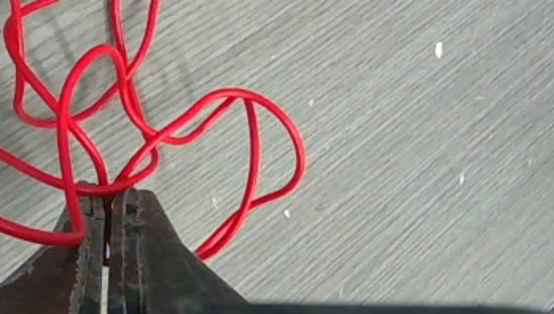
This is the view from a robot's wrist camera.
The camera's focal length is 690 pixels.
Seen from the camera, the spot at pixel (75,308) lies at a depth of 7.8 centimetres.
When the spot at pixel (261,42) and the spot at pixel (452,231) are compared by camera distance, the farther is the spot at pixel (452,231).
The spot at pixel (7,206) and the spot at pixel (452,231) sit about 19.8 centimetres from each other.
Straight-line distance, the spot at pixel (261,42) to the spot at pixel (190,134): 3.3 centimetres.
In this image, the depth of the spot at pixel (366,176) is roughly 25.0 centimetres.
The distance separating the spot at pixel (366,176) and the spot at pixel (551,185) is roughly 13.5 centimetres.
Comparing the spot at pixel (551,185) with the spot at pixel (190,134), the nearer to the camera is the spot at pixel (190,134).
The distance between the lens and the spot at pixel (7,206) is 15.6 centimetres.
